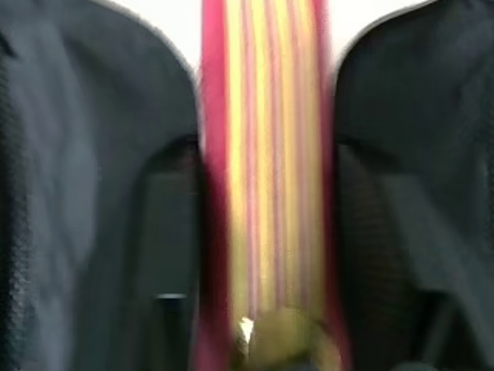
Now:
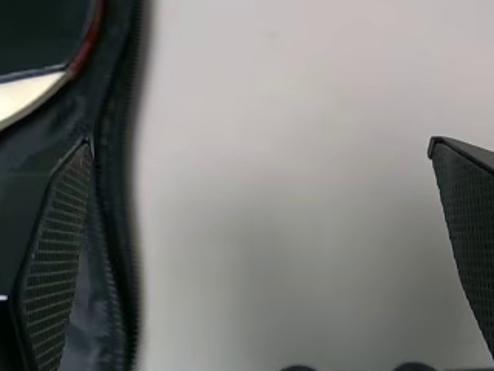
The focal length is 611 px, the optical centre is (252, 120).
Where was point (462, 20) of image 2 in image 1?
out of view
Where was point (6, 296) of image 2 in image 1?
on the gripper
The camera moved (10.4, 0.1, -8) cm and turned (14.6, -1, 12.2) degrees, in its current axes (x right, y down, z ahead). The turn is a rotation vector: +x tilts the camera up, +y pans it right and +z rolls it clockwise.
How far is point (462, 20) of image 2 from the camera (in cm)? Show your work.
Same point in image 1: out of view, so can't triangulate
Depth by eye ≈ 24.4 cm
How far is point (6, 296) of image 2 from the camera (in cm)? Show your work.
Same point in image 1: it moves with the camera, so can't triangulate
Depth by eye ≈ 8.0 cm
